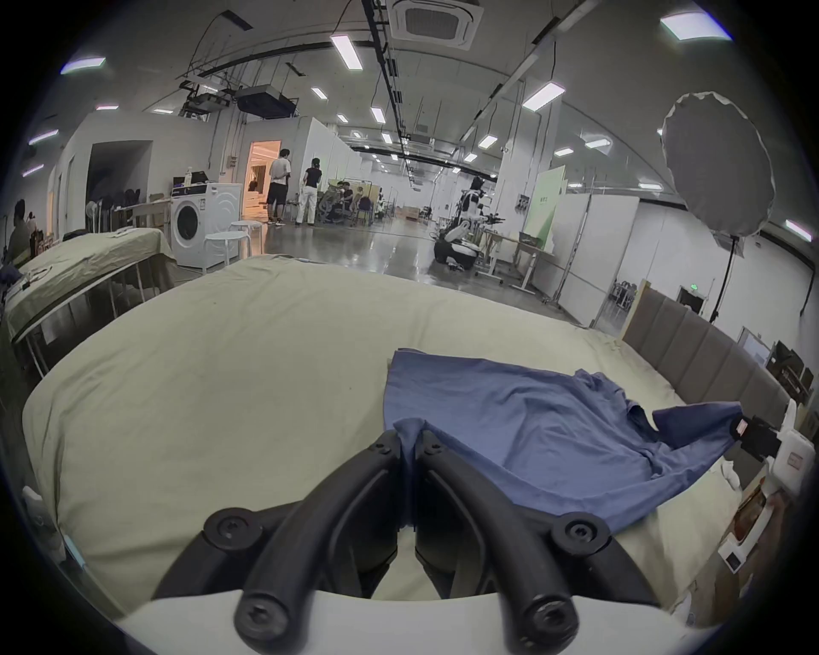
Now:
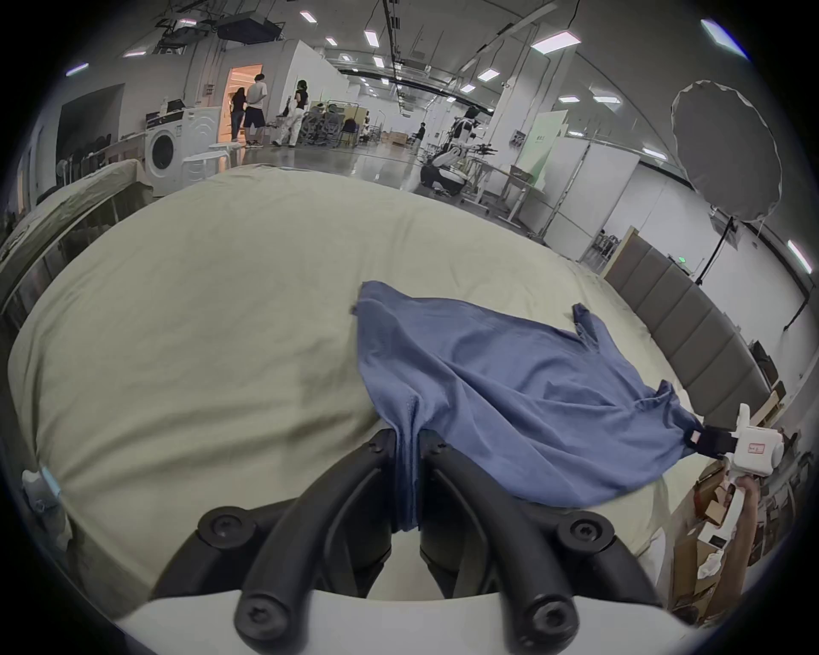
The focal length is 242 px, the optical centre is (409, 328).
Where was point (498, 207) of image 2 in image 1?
[512, 275]
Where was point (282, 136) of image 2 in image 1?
[301, 214]
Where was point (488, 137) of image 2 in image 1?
[495, 205]
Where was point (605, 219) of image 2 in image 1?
[616, 270]
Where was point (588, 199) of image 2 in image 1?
[597, 254]
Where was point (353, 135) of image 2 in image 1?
[369, 212]
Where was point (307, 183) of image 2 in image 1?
[324, 279]
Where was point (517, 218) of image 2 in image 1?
[530, 284]
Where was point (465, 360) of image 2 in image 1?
hidden
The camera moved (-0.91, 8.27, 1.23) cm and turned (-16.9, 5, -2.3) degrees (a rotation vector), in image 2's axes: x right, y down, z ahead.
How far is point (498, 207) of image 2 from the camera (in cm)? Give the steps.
In image 1: (512, 275)
Lens distortion: too large to triangulate
Depth by eye ≈ 411.9 cm
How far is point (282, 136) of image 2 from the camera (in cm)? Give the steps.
In image 1: (301, 214)
Lens distortion: too large to triangulate
Depth by eye ≈ 377.7 cm
